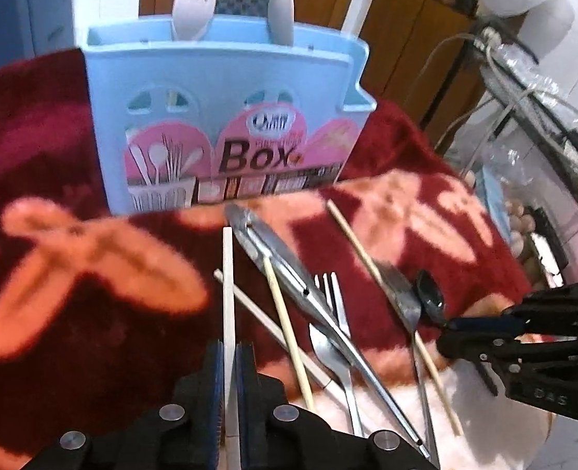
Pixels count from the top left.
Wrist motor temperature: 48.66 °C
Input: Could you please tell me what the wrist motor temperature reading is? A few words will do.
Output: It is 48.66 °C.
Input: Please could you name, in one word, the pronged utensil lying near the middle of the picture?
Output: Fork
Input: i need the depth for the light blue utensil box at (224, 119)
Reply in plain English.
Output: Roughly 16.6 cm from the viewpoint.
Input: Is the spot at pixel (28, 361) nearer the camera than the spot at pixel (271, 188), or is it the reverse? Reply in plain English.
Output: The spot at pixel (28, 361) is in front.
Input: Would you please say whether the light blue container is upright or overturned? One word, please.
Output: Upright
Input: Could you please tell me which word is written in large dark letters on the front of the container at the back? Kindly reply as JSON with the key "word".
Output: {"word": "Box"}
